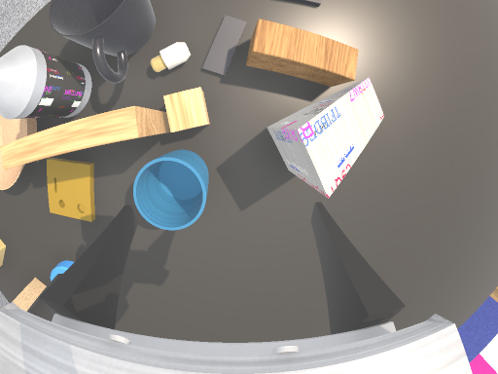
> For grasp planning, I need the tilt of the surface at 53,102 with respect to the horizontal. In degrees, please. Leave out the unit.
90
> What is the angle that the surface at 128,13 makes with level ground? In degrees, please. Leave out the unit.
89
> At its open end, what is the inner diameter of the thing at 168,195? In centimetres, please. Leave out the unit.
6
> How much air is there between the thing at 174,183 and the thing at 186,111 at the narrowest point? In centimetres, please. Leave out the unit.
2
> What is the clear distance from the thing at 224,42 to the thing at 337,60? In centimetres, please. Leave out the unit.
1
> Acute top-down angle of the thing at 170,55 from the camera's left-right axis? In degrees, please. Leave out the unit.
25
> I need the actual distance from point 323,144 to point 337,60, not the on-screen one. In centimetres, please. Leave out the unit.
9
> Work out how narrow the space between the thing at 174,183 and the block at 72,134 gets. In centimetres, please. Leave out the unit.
2
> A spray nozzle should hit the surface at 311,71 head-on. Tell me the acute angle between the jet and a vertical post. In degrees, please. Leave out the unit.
89
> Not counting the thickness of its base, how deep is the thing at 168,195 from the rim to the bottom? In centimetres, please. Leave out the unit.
7
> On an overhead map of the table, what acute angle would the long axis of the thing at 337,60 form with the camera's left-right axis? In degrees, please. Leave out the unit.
10
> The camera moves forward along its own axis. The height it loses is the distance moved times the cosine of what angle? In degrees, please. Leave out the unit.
16
